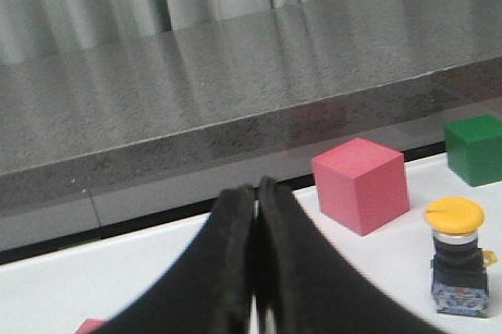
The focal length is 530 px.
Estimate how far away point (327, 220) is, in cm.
50.9
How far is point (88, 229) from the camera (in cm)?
56.0
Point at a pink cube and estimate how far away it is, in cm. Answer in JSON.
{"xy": [360, 174], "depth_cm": 46.0}
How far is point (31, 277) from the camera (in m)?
0.515
